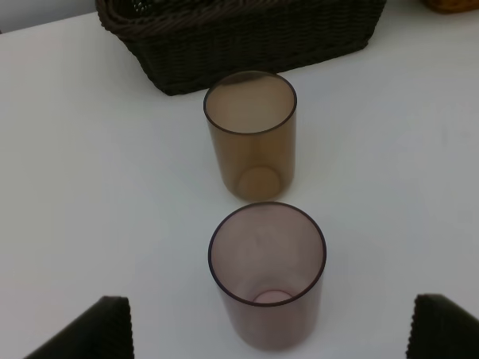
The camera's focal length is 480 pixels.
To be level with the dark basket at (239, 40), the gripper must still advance 38.2 cm.
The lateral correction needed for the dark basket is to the left.
